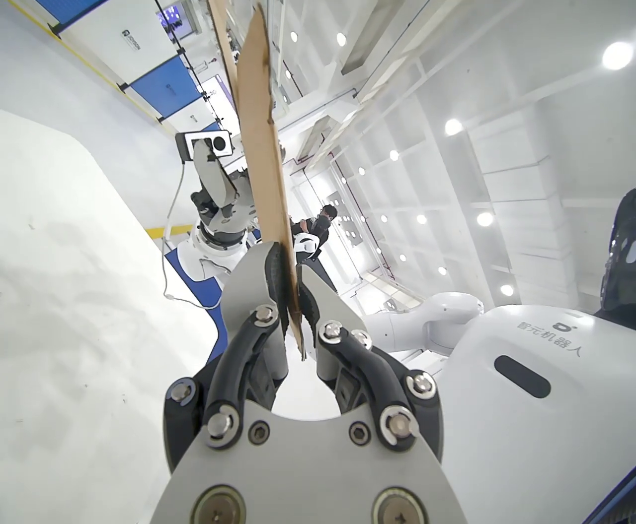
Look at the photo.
The spot at (x=335, y=75) is at a depth of 450.8cm.
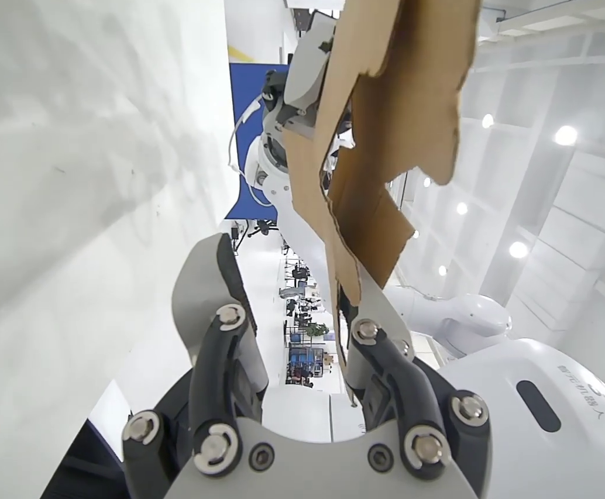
The spot at (x=584, y=227) is at a depth of 360.4cm.
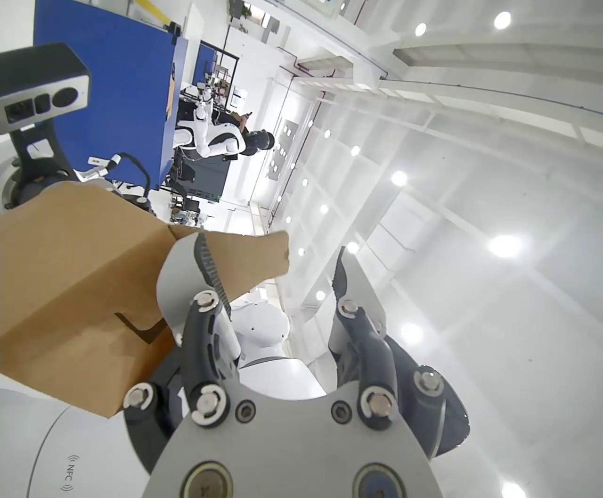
The spot at (x=197, y=125) is at a depth of 189.4cm.
